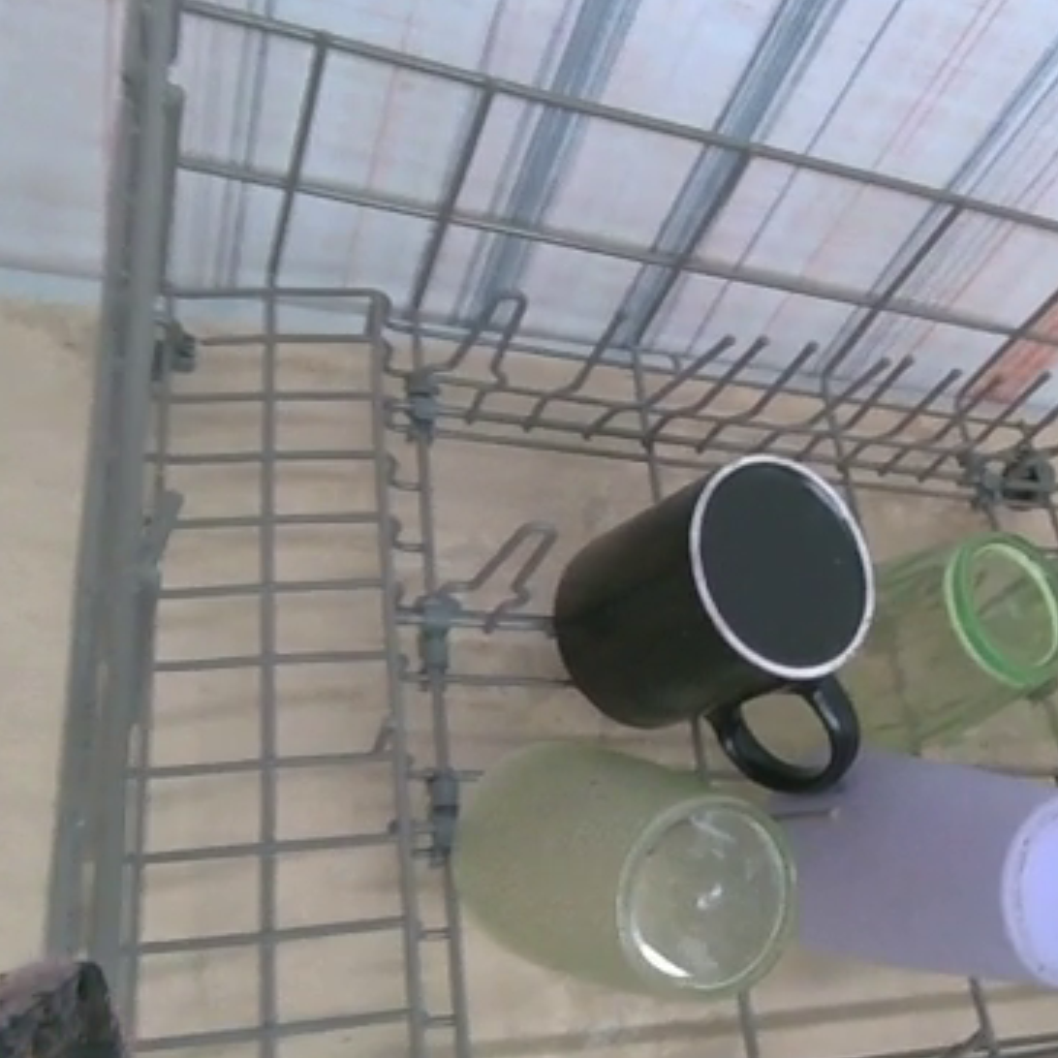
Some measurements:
<question>I'm trying to tell which is farther from the camera, the dish rack seen at (347, 478) or the green tumbler seen at (966, 637).
a) the dish rack
b) the green tumbler</question>
<answer>a</answer>
<question>For a 0.064m opening, is the glossy black mug seen at (728, 597) narrow enough?
a) Yes
b) No</question>
<answer>b</answer>
<question>Can you tell how far the cup seen at (606, 864) is from the camera?
a) 0.18m
b) 0.31m
c) 0.06m
d) 0.11m</question>
<answer>b</answer>
<question>What is the depth value of the glossy black mug seen at (728, 597)?
a) 0.61m
b) 0.37m</question>
<answer>b</answer>
<question>Ignore everything else; how wide is the cup seen at (606, 864)?
a) 0.07m
b) 0.20m
c) 0.12m</question>
<answer>a</answer>
